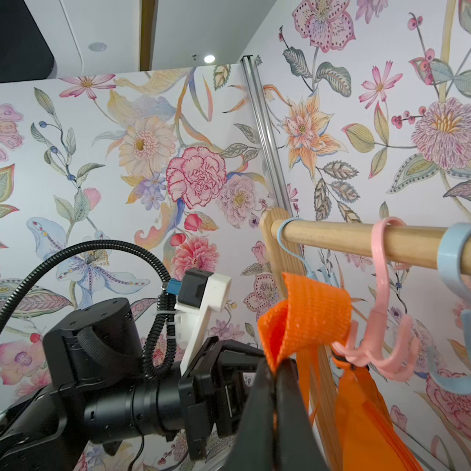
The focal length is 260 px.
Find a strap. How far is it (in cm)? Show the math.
Pixel: (118, 362)
Endpoints: (76, 334), (140, 373)
Span in the image = sqrt((140 - 76)^2 + (373 - 334)^2) = 75 px
Actual span: about 6.7 cm
Depth = focal length * actual span / span in the image = 260 * 6.7 / 75 = 23.2 cm
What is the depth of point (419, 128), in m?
0.413
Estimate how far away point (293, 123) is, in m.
0.674
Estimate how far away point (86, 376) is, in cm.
22.8
